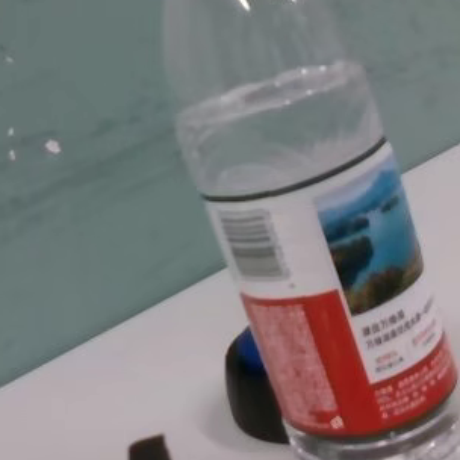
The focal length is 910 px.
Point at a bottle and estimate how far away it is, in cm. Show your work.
Pixel: (286, 155)
Edge pixels: (207, 210), (390, 145)
Size in pixels = √((390 − 207)² + (210 − 145)²) = 194 px
Real size ≈ 6.1 cm
Depth = focal length × real size / size in pixels = 910 × 6.1 / 194 = 28.6 cm
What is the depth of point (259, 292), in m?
0.299
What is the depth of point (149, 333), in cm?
56.0
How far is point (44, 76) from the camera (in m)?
0.555
